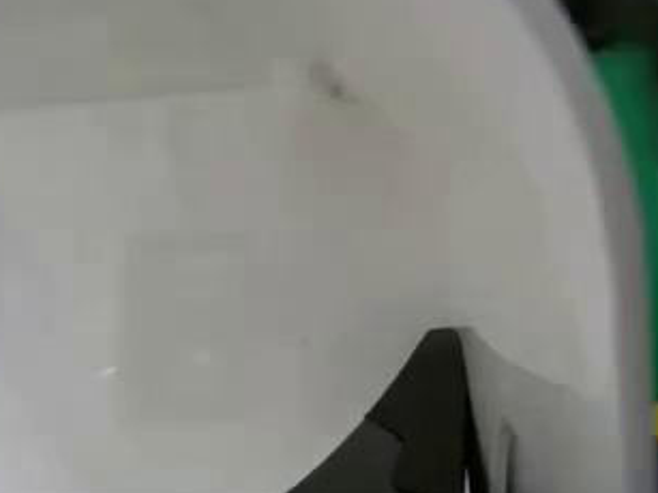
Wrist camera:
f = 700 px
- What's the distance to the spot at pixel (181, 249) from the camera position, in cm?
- 16.3 cm
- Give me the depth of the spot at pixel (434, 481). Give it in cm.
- 6.1 cm
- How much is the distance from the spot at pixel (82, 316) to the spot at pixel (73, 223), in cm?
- 2.1 cm
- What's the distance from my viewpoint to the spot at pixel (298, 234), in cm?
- 15.4 cm
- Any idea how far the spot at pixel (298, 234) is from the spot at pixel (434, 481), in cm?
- 9.8 cm
